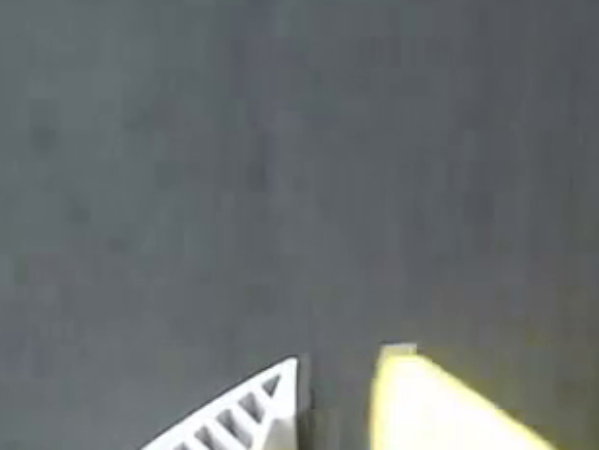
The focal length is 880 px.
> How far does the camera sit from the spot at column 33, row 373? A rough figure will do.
22cm
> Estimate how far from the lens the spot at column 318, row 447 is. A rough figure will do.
21cm
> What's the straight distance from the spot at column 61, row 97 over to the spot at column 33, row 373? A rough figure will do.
8cm
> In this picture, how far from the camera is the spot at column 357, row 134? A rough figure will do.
24cm
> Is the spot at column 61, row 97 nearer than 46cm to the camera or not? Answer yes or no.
yes
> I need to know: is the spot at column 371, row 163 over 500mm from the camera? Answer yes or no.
no
